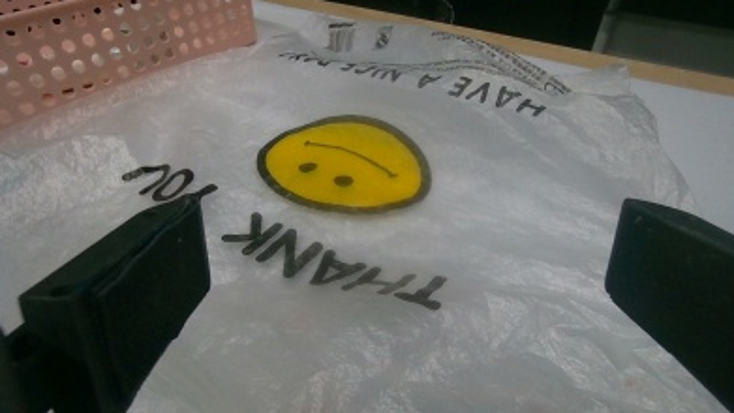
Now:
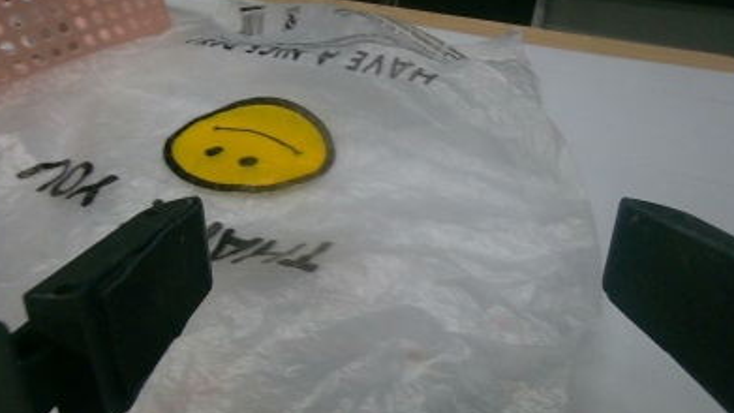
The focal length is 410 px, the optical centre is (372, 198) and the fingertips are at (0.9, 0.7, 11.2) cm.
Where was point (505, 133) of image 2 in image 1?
[620, 173]
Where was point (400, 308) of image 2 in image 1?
[527, 358]
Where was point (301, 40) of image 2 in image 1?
[395, 60]
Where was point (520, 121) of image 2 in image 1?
[639, 162]
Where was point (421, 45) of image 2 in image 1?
[521, 74]
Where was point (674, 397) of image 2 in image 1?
out of view
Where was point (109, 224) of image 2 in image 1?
[212, 234]
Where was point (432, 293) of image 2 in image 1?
[558, 344]
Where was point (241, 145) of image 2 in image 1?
[334, 163]
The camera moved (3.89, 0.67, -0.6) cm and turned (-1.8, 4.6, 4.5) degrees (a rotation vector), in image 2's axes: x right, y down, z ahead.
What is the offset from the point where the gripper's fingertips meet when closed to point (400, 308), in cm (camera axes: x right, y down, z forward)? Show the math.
Match in image 1: (527, 358)
Lens distortion: small
Without the rotation = (527, 358) rotated by (1.8, -4.6, -4.5) degrees = (500, 328)
Shift in x = 500 - 400 = 100 px
Pixels from centre = 500 - 372 = 128 px
Depth = (focal length * move right - pixels from centre * move ahead) / shift = (410 * 3.89 - 128 * (-0.6)) / 100 = (1594.9 - (-76.8)) / 100 = 1671.7 / 100 = 16.7 cm
Right of the camera = (x - centre x) * depth / focal length = (400 - 372) * 16.7 / 410 = 1.1 cm
Down from the camera = (y - centre y) * depth / focal length = (308 - 198) * 16.7 / 410 = 4.5 cm
Offset = (right, down, depth) - fingertips = (1.1, 4.5, 16.7) - (0.9, 0.7, 11.2) = (0.2, 3.8, 5.5) cm
Would closing now pinch that exact spot? no
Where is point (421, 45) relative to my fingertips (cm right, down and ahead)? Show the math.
Match in image 1: (521, 74)
Lens distortion: small
Without the rotation = (521, 74) rotated by (1.8, -4.6, -4.5) degrees = (476, 53)
Shift in x = 476 - 421 = 55 px
Pixels from centre = 476 - 372 = 104 px
Depth = (focal length * move right - pixels from centre * move ahead) / shift = (410 * 3.89 - 104 * (-0.6)) / 55 = (1594.9 - (-62.4)) / 55 = 1657.3 / 55 = 30.1 cm
Right of the camera = (x - centre x) * depth / focal length = (421 - 372) * 30.1 / 410 = 3.6 cm
Down from the camera = (y - centre y) * depth / focal length = (45 - 198) * 30.1 / 410 = -11.2 cm
Offset = (right, down, depth) - fingertips = (3.6, -11.2, 30.1) - (0.9, 0.7, 11.2) = (2.7, -11.9, 18.9) cm
Would closing now pinch that exact spot? no
